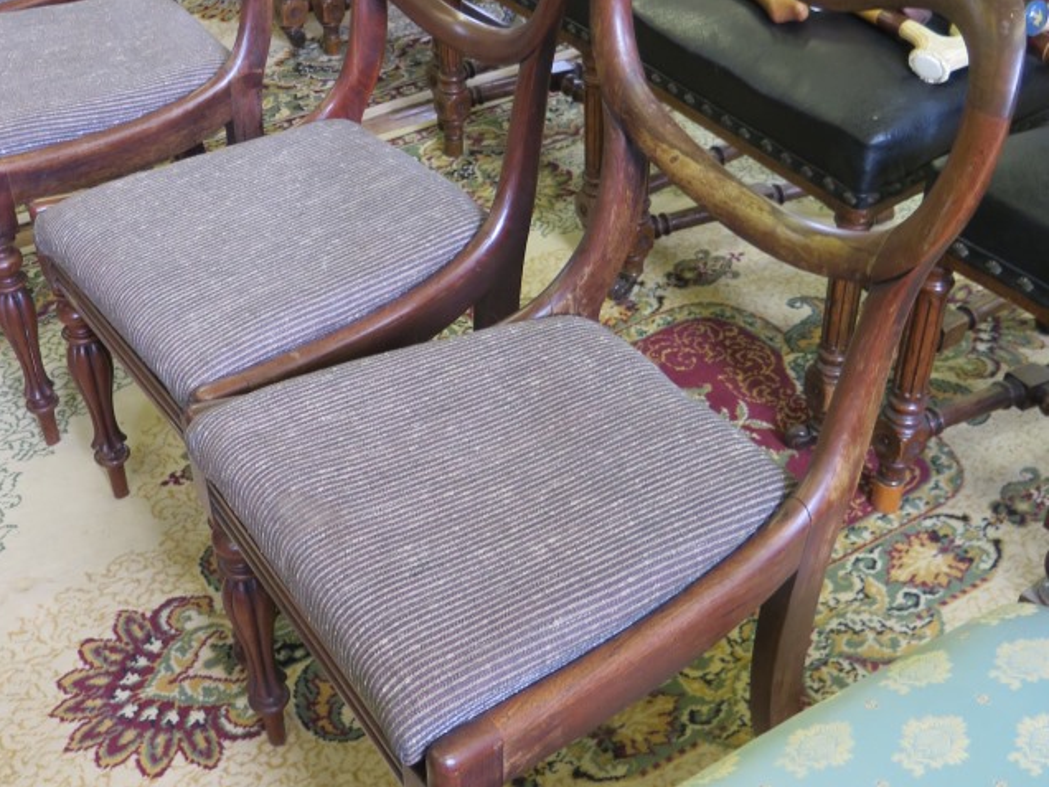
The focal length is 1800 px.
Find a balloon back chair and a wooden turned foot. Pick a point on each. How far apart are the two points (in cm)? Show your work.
Balloon back chair: pixel (576, 441), depth: about 159.8 cm
Wooden turned foot: pixel (253, 634), depth: about 183.4 cm
Difference across the image: about 37.4 cm
Depth difference = 183.4 - 159.8 = 23.6 cm
Straight-line distance = sqrt(difference across the image^2 + depth difference^2) = sqrt(37.4^2 + 23.6^2) = 44.2 cm
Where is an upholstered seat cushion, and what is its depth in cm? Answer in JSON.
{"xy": [482, 508], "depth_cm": 153.5}
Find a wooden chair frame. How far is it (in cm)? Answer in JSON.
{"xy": [838, 459], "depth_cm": 155.4}
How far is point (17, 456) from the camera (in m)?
2.370
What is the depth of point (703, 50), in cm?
215.7
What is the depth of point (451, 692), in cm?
141.6
